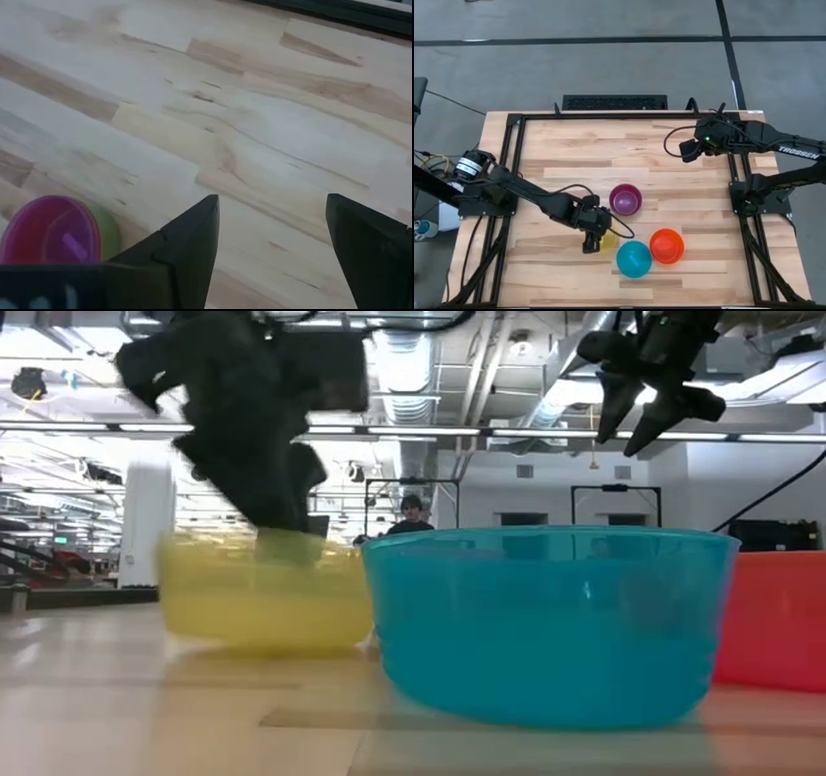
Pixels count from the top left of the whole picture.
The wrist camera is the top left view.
| lateral correction for the purple-pink bowl at column 52, row 231 | Left |
| up/down move to align with the purple-pink bowl at column 52, row 231 (tool frame) | Down by 0.145 m |
